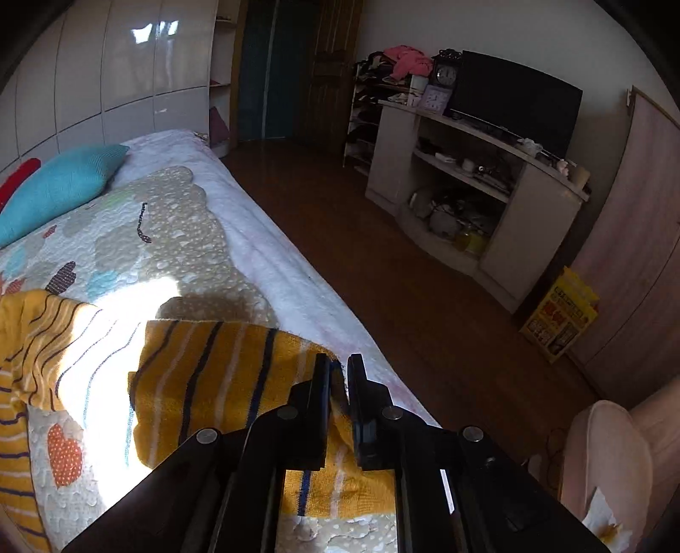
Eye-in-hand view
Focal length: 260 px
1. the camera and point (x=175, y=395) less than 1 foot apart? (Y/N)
Y
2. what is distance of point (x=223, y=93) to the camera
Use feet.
6.1 feet
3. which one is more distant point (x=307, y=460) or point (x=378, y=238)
point (x=378, y=238)
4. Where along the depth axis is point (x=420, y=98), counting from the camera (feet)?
4.4 feet
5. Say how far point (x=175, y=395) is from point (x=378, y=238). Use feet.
4.3 feet
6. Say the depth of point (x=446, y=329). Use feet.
3.1 feet
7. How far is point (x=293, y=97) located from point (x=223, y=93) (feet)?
3.2 feet
